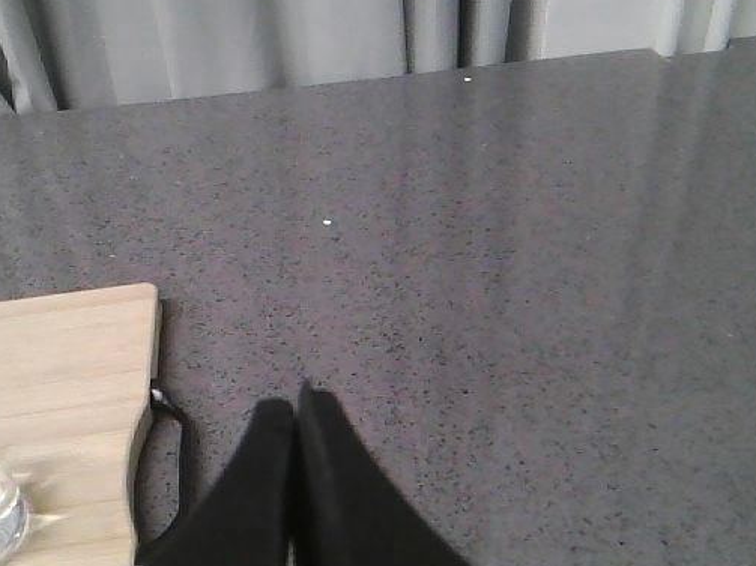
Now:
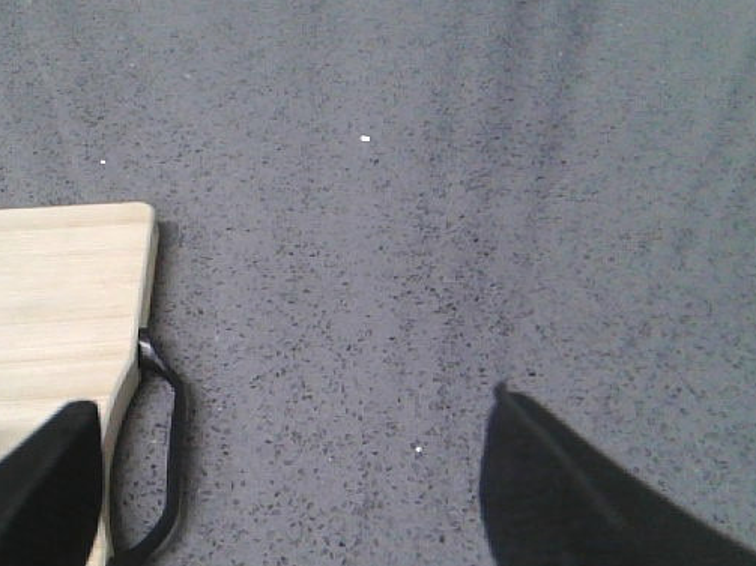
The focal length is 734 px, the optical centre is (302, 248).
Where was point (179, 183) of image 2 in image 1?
[176, 268]
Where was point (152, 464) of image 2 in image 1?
[167, 482]
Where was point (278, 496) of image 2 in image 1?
hidden
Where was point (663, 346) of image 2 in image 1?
[568, 363]
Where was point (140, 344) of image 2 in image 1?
[152, 391]
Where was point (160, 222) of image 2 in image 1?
[162, 300]
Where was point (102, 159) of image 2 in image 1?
[112, 254]
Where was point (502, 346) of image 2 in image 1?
[441, 372]
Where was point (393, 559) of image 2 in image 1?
hidden
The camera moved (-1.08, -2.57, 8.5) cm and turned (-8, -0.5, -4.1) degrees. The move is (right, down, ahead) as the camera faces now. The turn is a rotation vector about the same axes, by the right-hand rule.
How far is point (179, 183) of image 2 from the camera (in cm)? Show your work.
Same point in image 1: (176, 268)
Lens distortion: small
Without the rotation = (176, 268) rotated by (8, 0.5, 4.1) degrees = (184, 156)
Shift in y = 156 − 183 = -27 px
Pixels from centre = 156 − 248 = -92 px
Depth = (focal length × move down − pixels from centre × move ahead) ÷ shift = (734 × (-2.57) − (-92) × 8.5) ÷ (-27) = (-1886.38 − (-782)) ÷ (-27) = -1104.38 ÷ (-27) = 40.9 cm
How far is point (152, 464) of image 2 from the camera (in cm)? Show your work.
Same point in image 1: (167, 482)
Lens distortion: small
Without the rotation = (167, 482) rotated by (8, 0.5, 4.1) degrees = (166, 364)
Shift in y = 364 − 464 = -100 px
Pixels from centre = 364 − 248 = 116 px
Depth = (focal length × move down − pixels from centre × move ahead) ÷ shift = (734 × (-2.57) − 116 × 8.5) ÷ (-100) = (-1886.38 − 986) ÷ (-100) = -2872.38 ÷ (-100) = 28.7 cm
